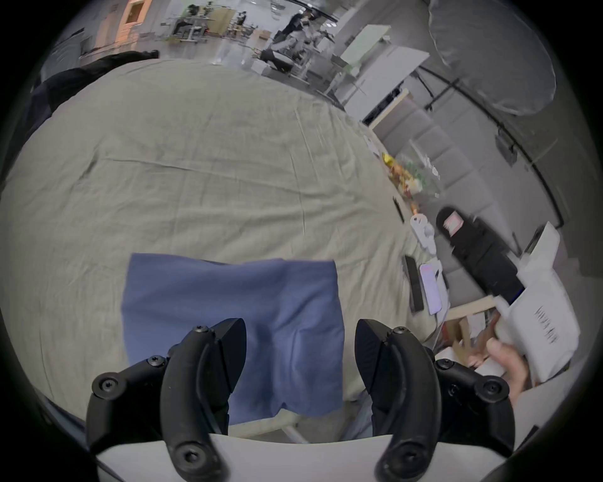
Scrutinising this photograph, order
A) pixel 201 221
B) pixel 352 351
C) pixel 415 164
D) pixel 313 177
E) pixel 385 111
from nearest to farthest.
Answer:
pixel 201 221, pixel 352 351, pixel 313 177, pixel 415 164, pixel 385 111

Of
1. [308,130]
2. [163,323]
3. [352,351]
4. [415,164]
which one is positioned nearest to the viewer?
[163,323]

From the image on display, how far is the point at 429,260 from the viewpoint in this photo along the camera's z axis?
21.88 inches

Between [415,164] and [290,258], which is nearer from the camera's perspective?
[290,258]

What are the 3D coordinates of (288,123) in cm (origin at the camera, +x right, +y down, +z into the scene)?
(-3.8, -34.9, 45.3)

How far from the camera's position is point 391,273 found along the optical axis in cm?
39.3

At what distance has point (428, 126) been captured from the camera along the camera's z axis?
0.634 meters

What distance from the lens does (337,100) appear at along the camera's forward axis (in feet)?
9.685

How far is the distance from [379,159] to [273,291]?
0.766 meters

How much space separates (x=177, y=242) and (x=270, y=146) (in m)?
0.286

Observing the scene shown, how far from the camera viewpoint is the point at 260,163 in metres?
0.318

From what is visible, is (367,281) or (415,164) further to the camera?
(415,164)

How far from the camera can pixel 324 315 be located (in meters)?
0.243

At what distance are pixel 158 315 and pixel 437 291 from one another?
0.707m

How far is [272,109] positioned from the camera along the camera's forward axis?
450mm

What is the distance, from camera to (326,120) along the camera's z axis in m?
0.624

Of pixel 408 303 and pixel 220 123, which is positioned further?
pixel 408 303

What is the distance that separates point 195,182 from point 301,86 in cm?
357.1

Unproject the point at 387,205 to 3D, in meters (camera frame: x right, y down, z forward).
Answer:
(0.283, -0.121, 0.539)

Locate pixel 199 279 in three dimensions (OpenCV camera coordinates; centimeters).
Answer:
(-11.9, 4.4, 18.4)

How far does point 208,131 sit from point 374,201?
1.543 feet

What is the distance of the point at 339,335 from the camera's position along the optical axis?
24.4 cm

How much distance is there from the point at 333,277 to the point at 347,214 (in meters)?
0.171
